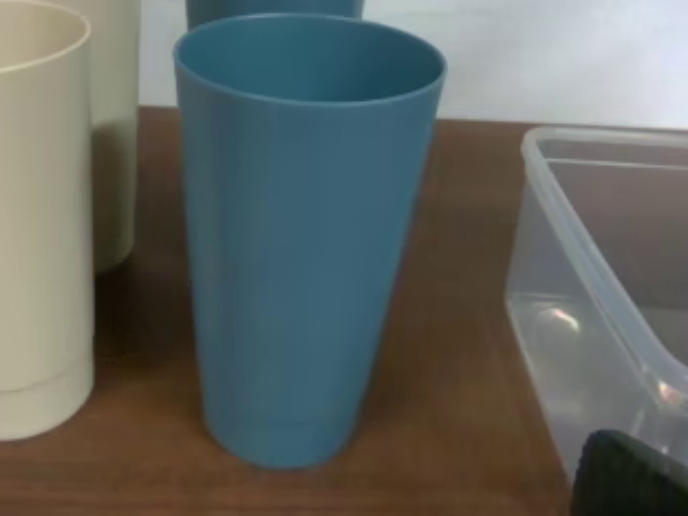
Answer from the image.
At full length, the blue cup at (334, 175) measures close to 17.8cm.
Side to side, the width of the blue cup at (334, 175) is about 7.4cm.
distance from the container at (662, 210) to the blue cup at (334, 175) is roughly 24.2cm
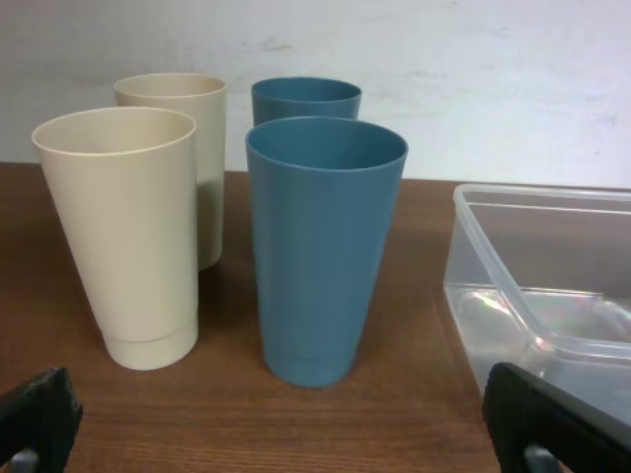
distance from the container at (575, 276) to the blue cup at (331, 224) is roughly 29.4cm
